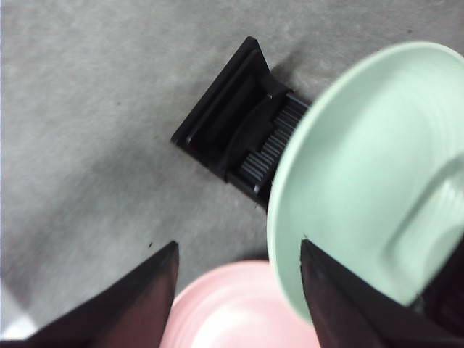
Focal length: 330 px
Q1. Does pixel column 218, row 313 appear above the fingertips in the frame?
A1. No

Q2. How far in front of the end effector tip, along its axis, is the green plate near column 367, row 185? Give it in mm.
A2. 120 millimetres

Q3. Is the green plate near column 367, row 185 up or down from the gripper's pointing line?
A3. Down

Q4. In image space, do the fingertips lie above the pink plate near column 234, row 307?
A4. Yes

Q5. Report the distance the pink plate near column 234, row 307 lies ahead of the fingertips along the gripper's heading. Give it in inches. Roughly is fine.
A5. 5 inches

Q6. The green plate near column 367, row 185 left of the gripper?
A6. No

